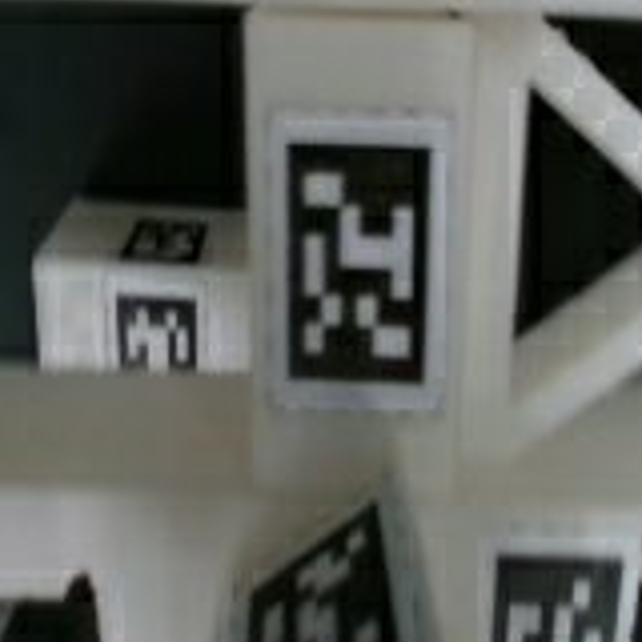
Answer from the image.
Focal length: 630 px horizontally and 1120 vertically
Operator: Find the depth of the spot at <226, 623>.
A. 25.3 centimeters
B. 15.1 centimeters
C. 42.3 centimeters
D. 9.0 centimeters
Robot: D
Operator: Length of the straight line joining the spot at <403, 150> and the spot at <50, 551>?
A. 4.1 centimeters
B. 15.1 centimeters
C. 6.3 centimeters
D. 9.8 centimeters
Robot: C
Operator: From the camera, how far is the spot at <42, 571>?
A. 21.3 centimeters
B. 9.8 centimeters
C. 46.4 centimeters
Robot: B
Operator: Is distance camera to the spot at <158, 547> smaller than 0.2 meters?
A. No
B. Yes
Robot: B
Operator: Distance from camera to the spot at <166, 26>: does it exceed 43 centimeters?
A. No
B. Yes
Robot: A
